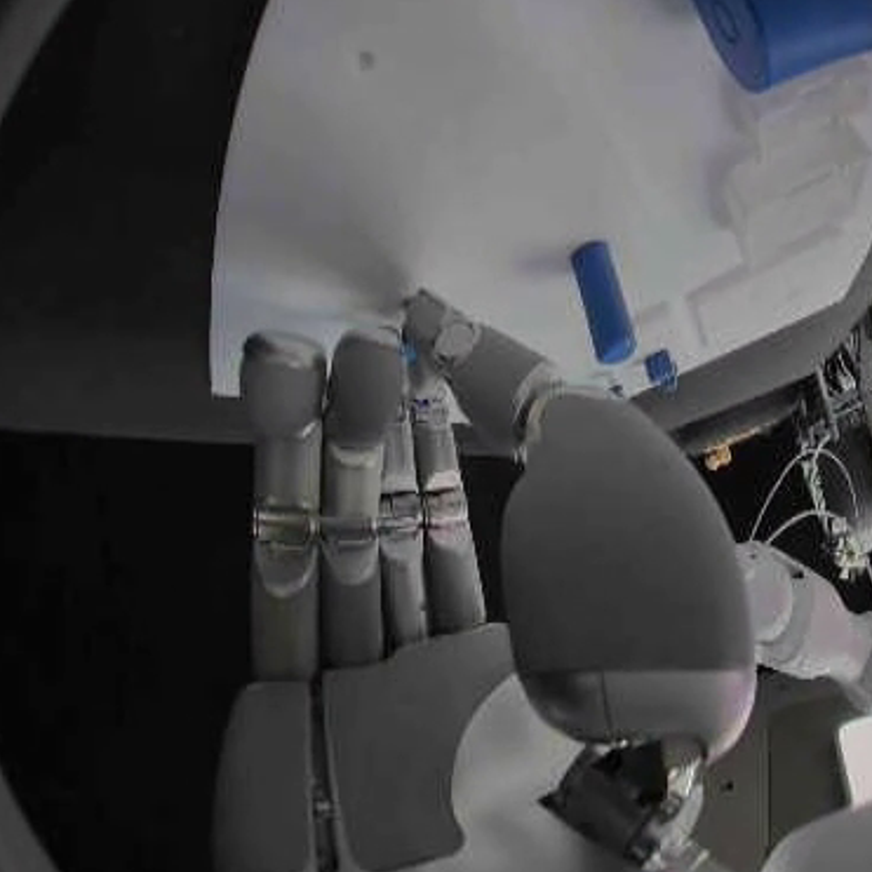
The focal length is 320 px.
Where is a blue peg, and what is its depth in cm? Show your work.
Location: (602, 304)
Edge pixels: (588, 244), (620, 362)
Apparent span = sqrt((620 - 588)**2 + (362 - 244)**2) = 122 px
Physical span ~ 4.1 cm
Depth = focal length * physical span / apparent span = 320 * 4.1 / 122 = 10.8 cm
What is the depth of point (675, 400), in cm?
43.1
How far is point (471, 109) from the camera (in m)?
0.068
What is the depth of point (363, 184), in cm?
8.0
